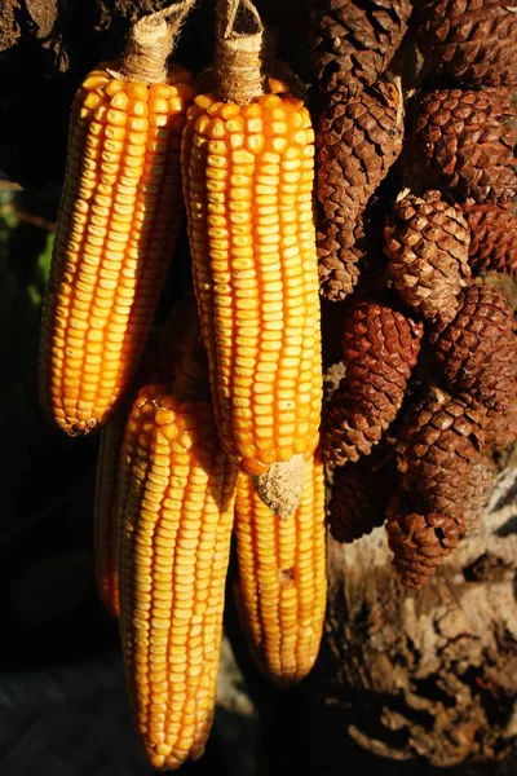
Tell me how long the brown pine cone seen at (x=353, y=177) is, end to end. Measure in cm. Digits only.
9.5
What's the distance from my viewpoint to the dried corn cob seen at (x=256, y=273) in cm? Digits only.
50.5
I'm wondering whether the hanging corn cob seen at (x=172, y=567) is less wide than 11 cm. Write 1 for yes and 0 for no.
1
